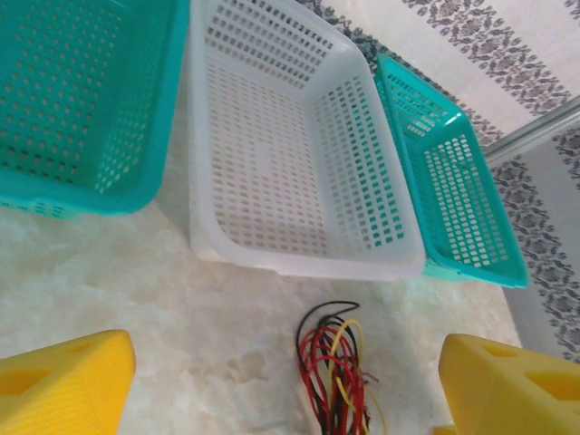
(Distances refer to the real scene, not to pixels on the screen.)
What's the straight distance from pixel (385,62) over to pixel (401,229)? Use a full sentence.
Pixel (401,229) lies at a distance from pixel (385,62) of about 29.7 centimeters.
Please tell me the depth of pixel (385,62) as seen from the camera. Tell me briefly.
Pixel (385,62) sits 54.6 centimeters from the camera.
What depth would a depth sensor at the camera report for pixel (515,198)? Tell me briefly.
The distance from the camera to pixel (515,198) is 79.0 centimeters.
